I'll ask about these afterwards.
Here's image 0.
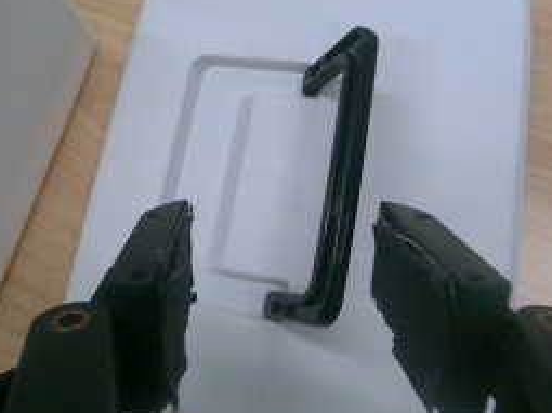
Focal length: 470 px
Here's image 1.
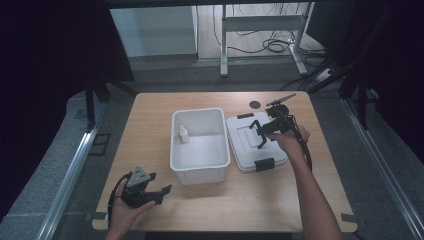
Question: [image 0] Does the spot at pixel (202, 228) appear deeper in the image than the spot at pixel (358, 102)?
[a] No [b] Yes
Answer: [b]

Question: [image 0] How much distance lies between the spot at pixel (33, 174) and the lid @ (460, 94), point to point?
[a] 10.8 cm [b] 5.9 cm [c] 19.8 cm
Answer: [c]

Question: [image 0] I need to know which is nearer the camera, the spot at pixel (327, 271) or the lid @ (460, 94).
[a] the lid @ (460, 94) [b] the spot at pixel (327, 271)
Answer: [b]

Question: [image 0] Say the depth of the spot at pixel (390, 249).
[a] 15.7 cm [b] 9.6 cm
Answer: [b]

